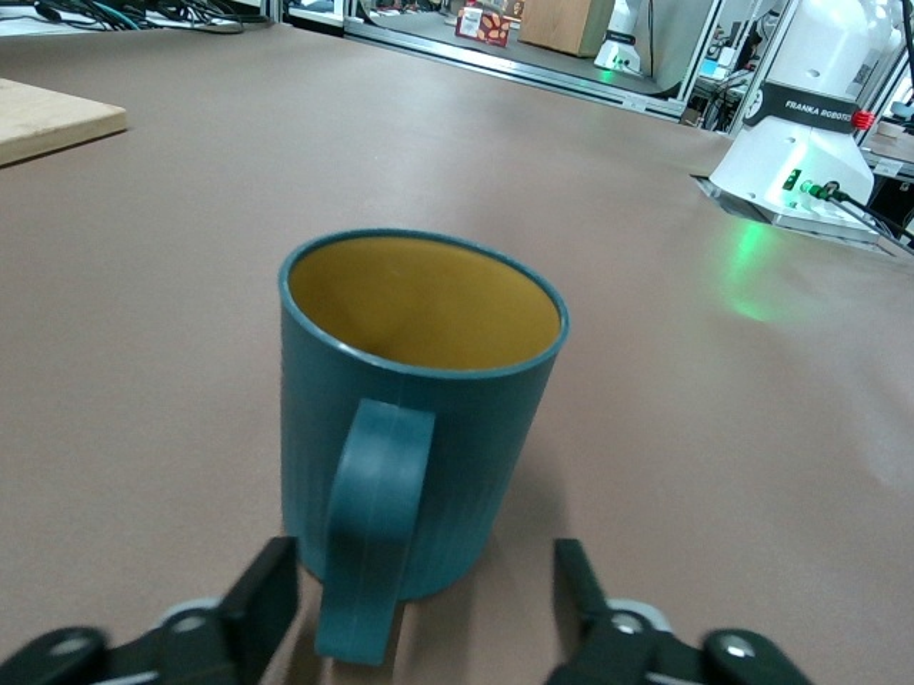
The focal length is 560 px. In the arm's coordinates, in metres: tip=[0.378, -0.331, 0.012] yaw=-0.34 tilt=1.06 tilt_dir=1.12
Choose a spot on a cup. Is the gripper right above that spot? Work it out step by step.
Cup: pixel (429, 413)
Going straight down, the gripper lands at: (426, 557)
Error right in the picture ≈ -0.009 m
Error up in the picture ≈ -0.005 m, after correcting for the viewing angle (in raw pixels, the point is above the landing spot)
Picture right, in the arm's axes = (cos(yaw), sin(yaw)) = (cos(-0.34), sin(-0.34)) = (0.943, -0.333)
Picture up, in the arm's axes = (-sin(yaw), cos(yaw)) = (0.333, 0.943)
Move = error right × picture right + error up × picture up = -0.009 × (0.943, -0.333) + (-0.005) × (0.333, 0.943) = (-0.010, -0.002) m
Target = tip + move = (0.378, -0.331) + (-0.010, -0.002) = (0.368, -0.333) m
Length of the move = √((-0.010)² + (-0.002)²) = 0.010 m
Lined up (within 0.02 m)? 0.010 < 0.02, so yes
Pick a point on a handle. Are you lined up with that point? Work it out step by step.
Handle: pixel (372, 528)
Going straight down, the gripper lands at: (426, 557)
Error right in the picture ≈ -0.018 m
Error up in the picture ≈ -0.028 m, after correcting for the viewing angle (in raw pixels, the point is above the landing spot)
Picture right, in the arm's axes = (cos(yaw), sin(yaw)) = (cos(-0.34), sin(-0.34)) = (0.943, -0.333)
Picture up, in the arm's axes = (-sin(yaw), cos(yaw)) = (0.333, 0.943)
Move = error right × picture right + error up × picture up = -0.018 × (0.943, -0.333) + (-0.028) × (0.333, 0.943) = (-0.026, -0.020) m
Target = tip + move = (0.378, -0.331) + (-0.026, -0.020) = (0.352, -0.351) m
Length of the move = √((-0.026)² + (-0.020)²) = 0.033 m
Lined up (within 0.02 m)? 0.033 ≥ 0.02, so no
